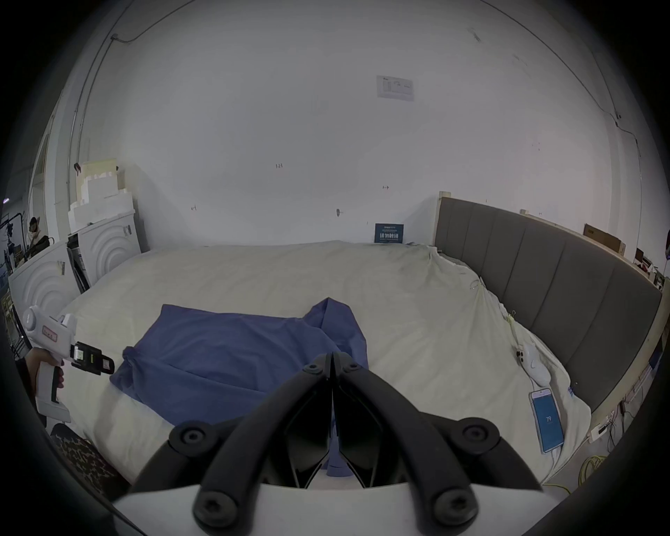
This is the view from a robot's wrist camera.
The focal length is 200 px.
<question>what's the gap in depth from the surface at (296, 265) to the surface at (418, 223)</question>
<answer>31.9cm</answer>
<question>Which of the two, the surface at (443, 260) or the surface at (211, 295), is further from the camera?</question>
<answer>The surface at (443, 260)</answer>
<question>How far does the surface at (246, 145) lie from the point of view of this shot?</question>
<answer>95.7cm</answer>
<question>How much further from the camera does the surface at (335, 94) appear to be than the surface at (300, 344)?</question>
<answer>44.0cm</answer>
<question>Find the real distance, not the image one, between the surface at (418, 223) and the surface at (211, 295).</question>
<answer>115.0cm</answer>
